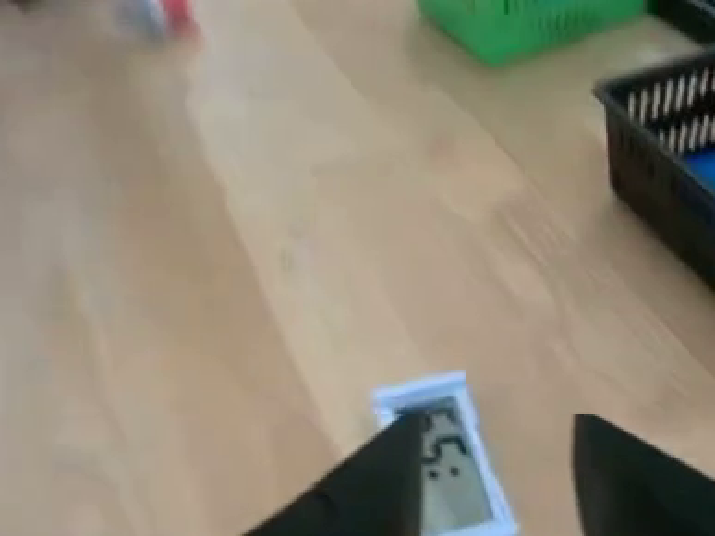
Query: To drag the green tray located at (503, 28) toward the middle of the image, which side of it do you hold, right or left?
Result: left
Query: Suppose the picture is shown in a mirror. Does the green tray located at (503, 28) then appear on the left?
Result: yes
